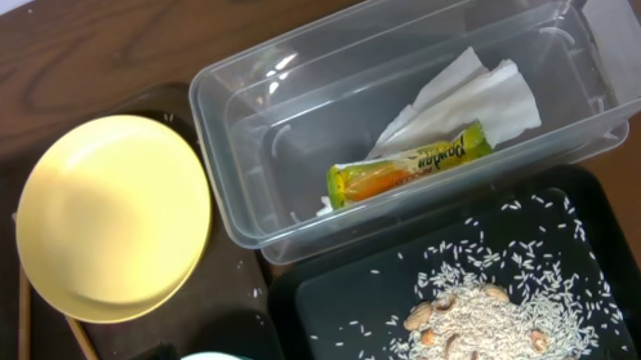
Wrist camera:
### Would the yellow plate go between two walls 20 inches apart?
Yes

